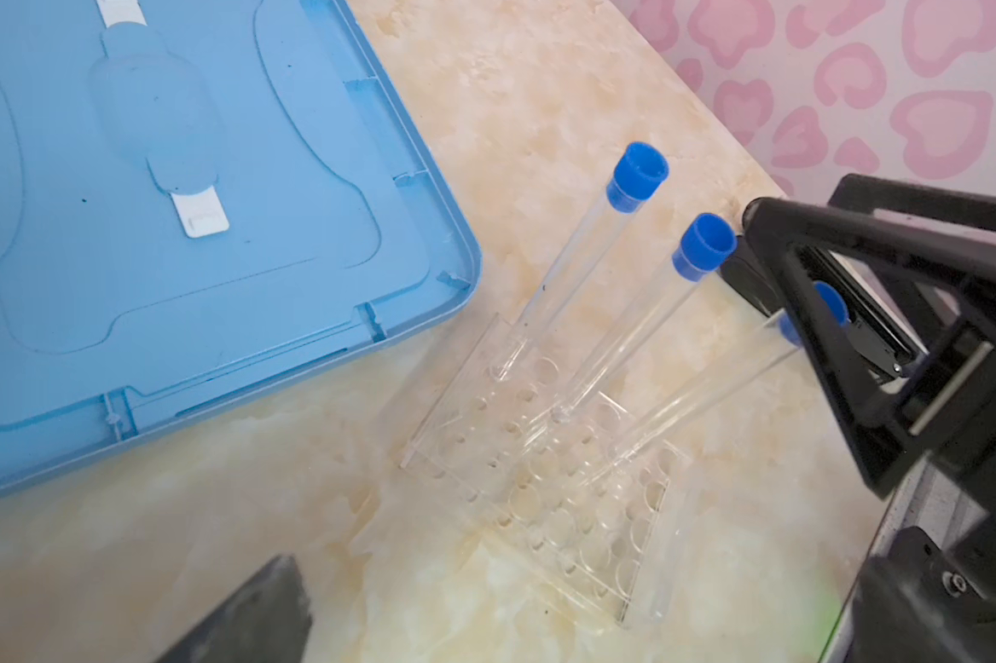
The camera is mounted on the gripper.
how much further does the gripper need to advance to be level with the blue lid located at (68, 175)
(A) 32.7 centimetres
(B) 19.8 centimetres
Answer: (B) 19.8 centimetres
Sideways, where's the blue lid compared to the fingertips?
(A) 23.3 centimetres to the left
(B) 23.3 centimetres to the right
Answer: (A) 23.3 centimetres to the left
